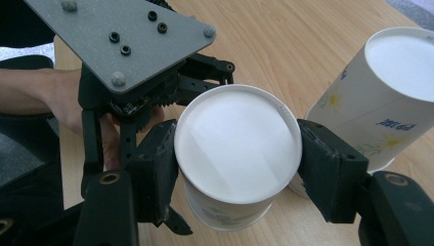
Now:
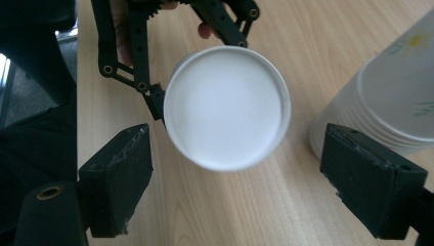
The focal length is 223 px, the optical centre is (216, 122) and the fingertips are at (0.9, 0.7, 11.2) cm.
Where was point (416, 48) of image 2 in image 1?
[334, 106]
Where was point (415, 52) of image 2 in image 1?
[334, 109]
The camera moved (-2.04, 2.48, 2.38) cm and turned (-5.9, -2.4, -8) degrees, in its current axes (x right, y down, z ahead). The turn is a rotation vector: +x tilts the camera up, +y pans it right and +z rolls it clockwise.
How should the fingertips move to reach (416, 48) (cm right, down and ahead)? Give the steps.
Match in image 1: (334, 106)
Lens distortion: small
With the camera's turn undone = (334, 106) rotated by (5.9, 2.4, 8) degrees = (350, 100)
Disparity in x = 350 - 416 = -66 px
Pixels from centre = 350 - 216 = 134 px
Depth = (focal length * move right - pixels from centre * move ahead) / disparity = (223 * (-2.04) - 134 * 2.38) / (-66) = (-454.92 - 318.92) / (-66) = -773.84 / (-66) = 11.7 cm
Right of the camera = (x - centre x) * depth / focal length = (416 - 216) * 11.7 / 223 = 10.5 cm
Down from the camera = (y - centre y) * depth / focal length = (48 - 122) * 11.7 / 223 = -3.9 cm
From the fingertips = (right, down, depth) - fingertips = (10.5, -3.9, 11.7) - (0.9, 0.7, 11.2) = (9.6, -4.6, 0.5) cm
Would closing now pinch that exact spot? no
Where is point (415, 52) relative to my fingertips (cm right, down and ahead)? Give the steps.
Match in image 1: (334, 109)
Lens distortion: small
With the camera's turn undone = (334, 109) rotated by (5.9, 2.4, 8) degrees = (349, 103)
Disparity in x = 349 - 415 = -66 px
Pixels from centre = 349 - 216 = 133 px
Depth = (focal length * move right - pixels from centre * move ahead) / disparity = (223 * (-2.04) - 133 * 2.38) / (-66) = (-454.92 - 316.54) / (-66) = -771.46 / (-66) = 11.7 cm
Right of the camera = (x - centre x) * depth / focal length = (415 - 216) * 11.7 / 223 = 10.4 cm
Down from the camera = (y - centre y) * depth / focal length = (52 - 122) * 11.7 / 223 = -3.7 cm
From the fingertips = (right, down, depth) - fingertips = (10.4, -3.7, 11.7) - (0.9, 0.7, 11.2) = (9.5, -4.4, 0.5) cm
Would closing now pinch that exact spot? no
